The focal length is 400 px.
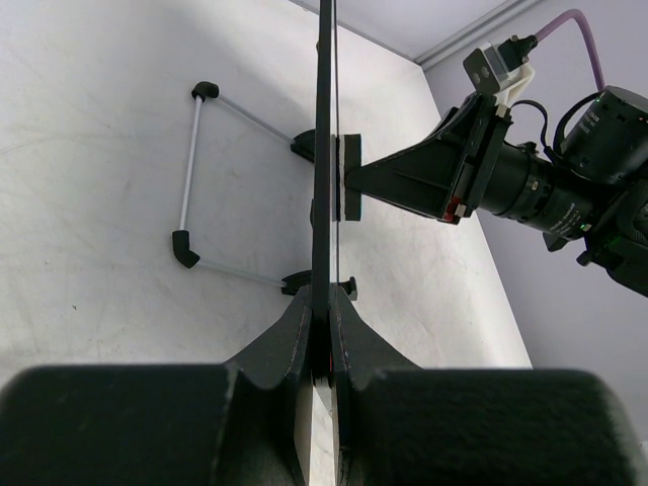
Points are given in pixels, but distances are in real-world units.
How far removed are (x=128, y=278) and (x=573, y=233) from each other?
34.2cm

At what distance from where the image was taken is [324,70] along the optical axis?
0.542ft

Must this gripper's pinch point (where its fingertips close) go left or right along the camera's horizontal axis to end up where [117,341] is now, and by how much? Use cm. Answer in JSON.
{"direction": "left", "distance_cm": 11.1}

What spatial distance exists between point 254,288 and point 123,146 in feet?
0.428

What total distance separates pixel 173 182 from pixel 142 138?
1.36 inches

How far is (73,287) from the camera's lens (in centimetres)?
20.5

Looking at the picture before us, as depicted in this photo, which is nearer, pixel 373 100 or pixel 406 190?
pixel 406 190

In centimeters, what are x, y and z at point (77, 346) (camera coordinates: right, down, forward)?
(-12.5, 4.9, 19.8)

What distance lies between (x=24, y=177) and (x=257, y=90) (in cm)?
22.3

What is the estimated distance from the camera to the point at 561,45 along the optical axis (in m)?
0.722

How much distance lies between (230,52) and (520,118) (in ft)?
2.087

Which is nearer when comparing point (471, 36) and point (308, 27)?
point (308, 27)

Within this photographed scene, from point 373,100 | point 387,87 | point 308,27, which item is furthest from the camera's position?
point 387,87

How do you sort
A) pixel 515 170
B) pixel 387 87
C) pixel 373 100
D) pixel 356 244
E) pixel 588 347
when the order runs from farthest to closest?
pixel 588 347, pixel 387 87, pixel 373 100, pixel 356 244, pixel 515 170

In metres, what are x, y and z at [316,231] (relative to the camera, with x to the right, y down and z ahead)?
(-0.003, -0.006, 0.127)

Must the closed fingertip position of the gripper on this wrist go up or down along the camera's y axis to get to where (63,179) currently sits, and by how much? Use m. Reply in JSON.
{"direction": "up", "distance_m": 0.055}

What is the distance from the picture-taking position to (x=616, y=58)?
2.245 ft

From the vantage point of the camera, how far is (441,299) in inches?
22.07

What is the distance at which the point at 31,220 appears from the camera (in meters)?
0.199

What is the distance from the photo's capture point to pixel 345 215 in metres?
0.327

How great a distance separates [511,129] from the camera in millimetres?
790

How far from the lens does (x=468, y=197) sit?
0.304 metres

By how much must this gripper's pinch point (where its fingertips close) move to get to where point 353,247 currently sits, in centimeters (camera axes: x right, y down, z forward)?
(3.1, -1.9, 27.4)

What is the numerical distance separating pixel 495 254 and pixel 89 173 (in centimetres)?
79.7

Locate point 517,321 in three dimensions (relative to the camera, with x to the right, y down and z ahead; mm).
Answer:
(411, 154, 846)

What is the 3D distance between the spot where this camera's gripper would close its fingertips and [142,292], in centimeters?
13.5

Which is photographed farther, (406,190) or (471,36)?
(471,36)
